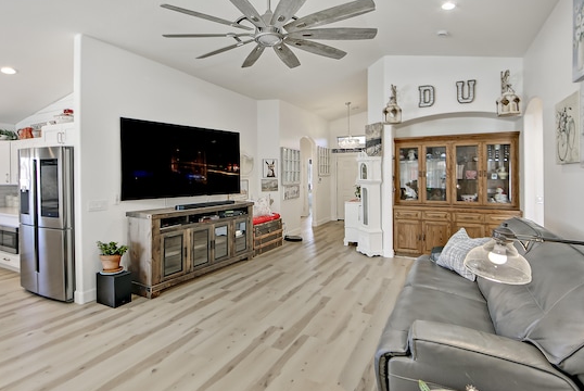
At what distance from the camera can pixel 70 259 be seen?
3.55 meters

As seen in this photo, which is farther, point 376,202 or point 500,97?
point 376,202

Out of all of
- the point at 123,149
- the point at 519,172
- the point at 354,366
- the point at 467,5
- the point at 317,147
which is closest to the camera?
the point at 354,366

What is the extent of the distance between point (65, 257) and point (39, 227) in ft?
1.71

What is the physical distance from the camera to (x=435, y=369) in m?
1.46

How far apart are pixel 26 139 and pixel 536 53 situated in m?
6.81

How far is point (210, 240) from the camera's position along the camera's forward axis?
444 cm

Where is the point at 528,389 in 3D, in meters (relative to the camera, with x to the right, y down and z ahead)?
(1.01, 0.82, 1.28)

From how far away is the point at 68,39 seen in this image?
11.6 ft

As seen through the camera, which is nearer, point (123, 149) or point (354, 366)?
point (354, 366)

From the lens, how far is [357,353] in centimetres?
243

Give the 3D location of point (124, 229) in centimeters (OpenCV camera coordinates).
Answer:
(-204, 42, 399)

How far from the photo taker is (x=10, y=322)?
124 inches

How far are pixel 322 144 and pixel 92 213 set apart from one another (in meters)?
6.33

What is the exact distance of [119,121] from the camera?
389 cm

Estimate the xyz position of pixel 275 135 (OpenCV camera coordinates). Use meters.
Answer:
(-0.33, -1.24, 6.53)

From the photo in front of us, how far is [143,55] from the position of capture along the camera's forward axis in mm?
4137

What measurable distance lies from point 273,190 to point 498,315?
16.6ft

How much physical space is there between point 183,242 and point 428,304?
118 inches

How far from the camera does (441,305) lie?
216 cm

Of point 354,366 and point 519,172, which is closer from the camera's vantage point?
point 354,366

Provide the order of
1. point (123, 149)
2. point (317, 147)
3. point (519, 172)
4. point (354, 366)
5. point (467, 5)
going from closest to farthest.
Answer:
point (354, 366) < point (467, 5) < point (123, 149) < point (519, 172) < point (317, 147)

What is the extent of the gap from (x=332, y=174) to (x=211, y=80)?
511 cm
